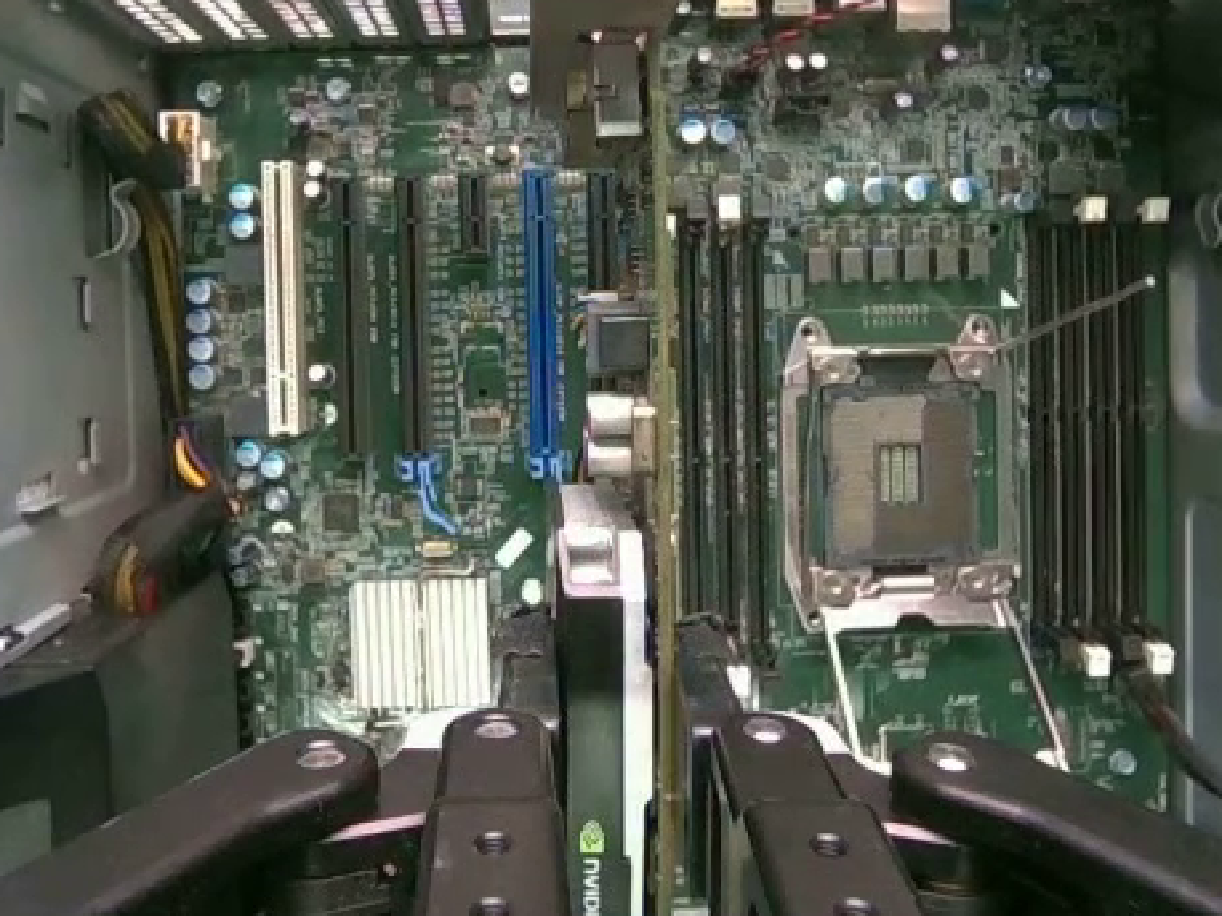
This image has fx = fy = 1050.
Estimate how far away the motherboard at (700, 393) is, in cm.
34.3
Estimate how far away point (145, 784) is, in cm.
25.0
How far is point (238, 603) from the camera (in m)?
0.34
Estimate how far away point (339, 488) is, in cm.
33.9
